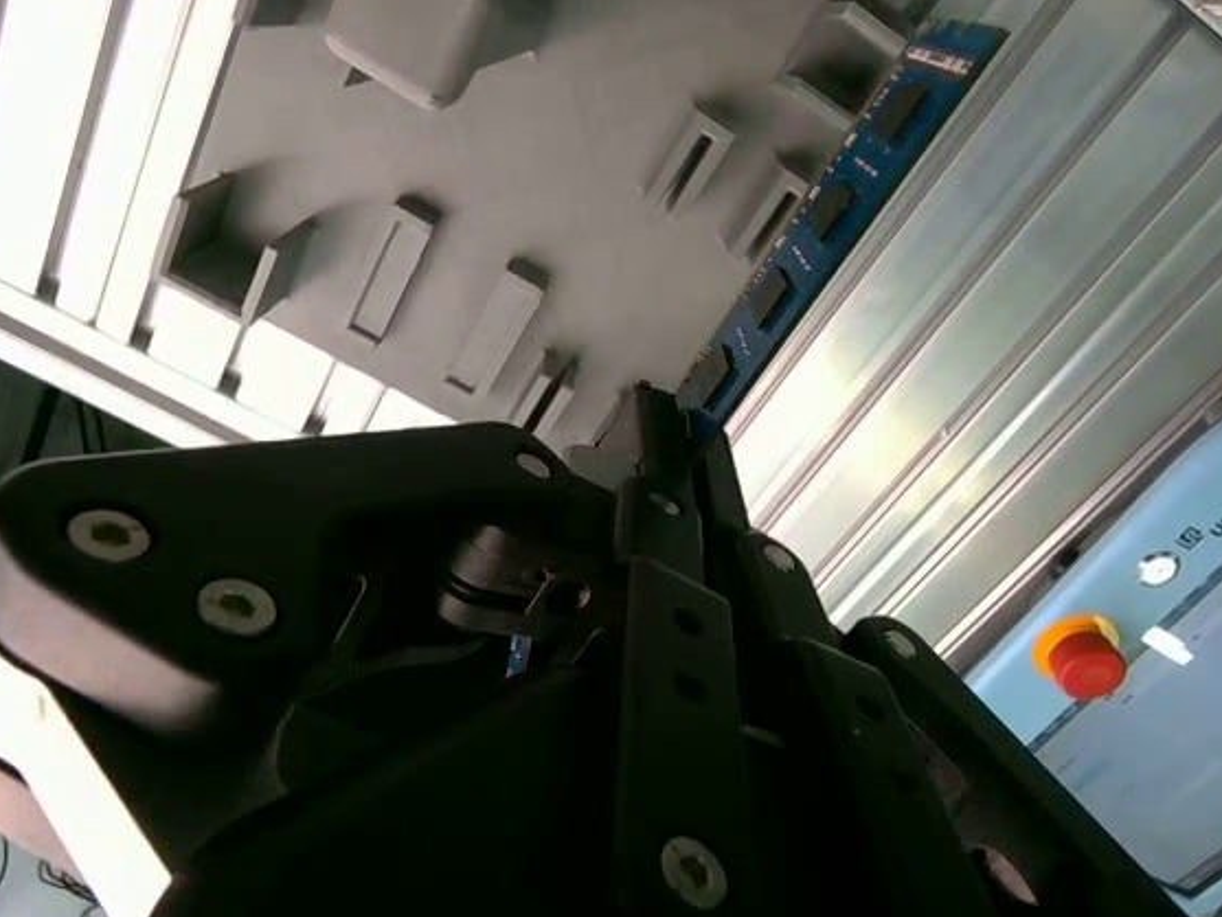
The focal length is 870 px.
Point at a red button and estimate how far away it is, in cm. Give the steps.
Location: (1089, 668)
Opposite edges: (1061, 640), (1113, 691)
Apparent span = sqrt((1113 - 1061)^2 + (691 - 640)^2) = 73 px
Physical span: about 2.9 cm
Depth = focal length * physical span / apparent span = 870 * 2.9 / 73 = 34.6 cm
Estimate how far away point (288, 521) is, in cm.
8.8
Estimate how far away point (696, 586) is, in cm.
10.6
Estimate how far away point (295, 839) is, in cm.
6.2
